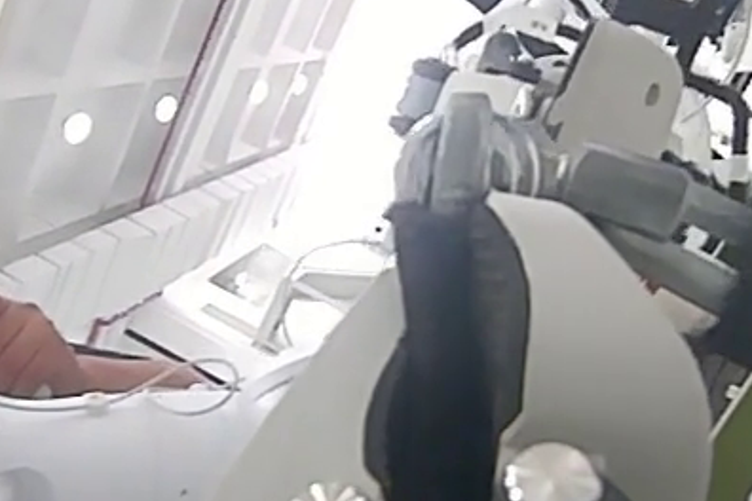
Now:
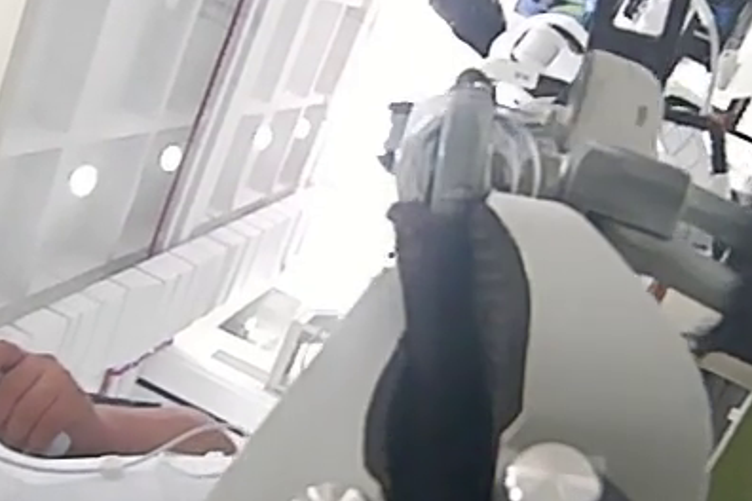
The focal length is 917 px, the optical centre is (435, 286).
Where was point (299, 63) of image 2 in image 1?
[298, 17]
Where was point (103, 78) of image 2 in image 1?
[100, 25]
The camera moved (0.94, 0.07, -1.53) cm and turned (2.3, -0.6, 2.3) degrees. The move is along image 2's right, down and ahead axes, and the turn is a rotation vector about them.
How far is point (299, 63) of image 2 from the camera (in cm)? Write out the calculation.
In image 1: (298, 17)
Lens distortion: small
Corrected for the turn = (298, 17) rotated by (-2.3, 0.6, -2.3) degrees = (299, 62)
Disparity in y = 62 - 63 = -1 px, too small to triangulate
Depth ≈ 679.6 cm
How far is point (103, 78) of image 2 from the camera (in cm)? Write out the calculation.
In image 1: (100, 25)
Lens distortion: small
Corrected for the turn = (100, 25) rotated by (-2.3, 0.6, -2.3) degrees = (105, 78)
Disparity in x = 105 - 103 = 2 px, too small to triangulate
Depth ≈ 599.1 cm
